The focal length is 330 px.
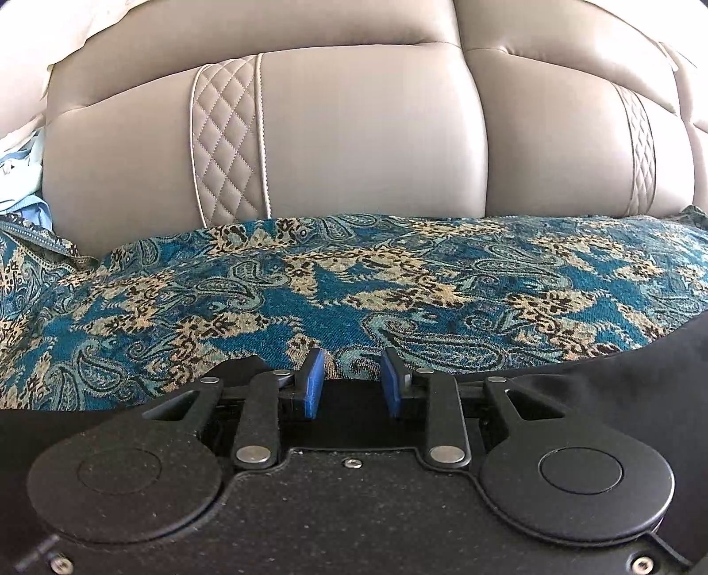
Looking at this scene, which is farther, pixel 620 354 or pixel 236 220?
pixel 236 220

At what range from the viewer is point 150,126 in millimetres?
321

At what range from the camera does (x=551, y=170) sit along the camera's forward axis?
15.72 inches

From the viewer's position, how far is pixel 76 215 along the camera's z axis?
34.0 cm

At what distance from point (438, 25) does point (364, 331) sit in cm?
44.7

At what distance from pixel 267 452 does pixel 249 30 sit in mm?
468

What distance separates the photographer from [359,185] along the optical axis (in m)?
0.376

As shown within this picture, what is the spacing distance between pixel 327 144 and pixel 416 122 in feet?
0.368

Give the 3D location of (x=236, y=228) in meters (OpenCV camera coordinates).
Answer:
(-0.134, -0.058, 0.356)

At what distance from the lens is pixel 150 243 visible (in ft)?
1.141

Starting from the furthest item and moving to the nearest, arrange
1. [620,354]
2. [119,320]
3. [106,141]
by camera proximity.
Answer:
[106,141] → [119,320] → [620,354]

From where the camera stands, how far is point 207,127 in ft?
1.073

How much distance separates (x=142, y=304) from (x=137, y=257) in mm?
141

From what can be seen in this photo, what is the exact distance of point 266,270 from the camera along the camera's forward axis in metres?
0.276

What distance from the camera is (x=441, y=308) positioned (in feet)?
0.681

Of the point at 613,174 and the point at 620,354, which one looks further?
the point at 613,174

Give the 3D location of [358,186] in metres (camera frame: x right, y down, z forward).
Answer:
(0.005, -0.108, 0.376)

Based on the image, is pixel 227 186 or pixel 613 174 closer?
pixel 227 186

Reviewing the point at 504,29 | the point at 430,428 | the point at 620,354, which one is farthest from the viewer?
the point at 504,29

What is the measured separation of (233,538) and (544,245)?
1.091 ft

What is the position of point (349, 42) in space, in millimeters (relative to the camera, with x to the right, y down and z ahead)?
(-6, -315, 359)

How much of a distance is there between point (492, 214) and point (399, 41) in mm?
279

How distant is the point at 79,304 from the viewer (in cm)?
25.3
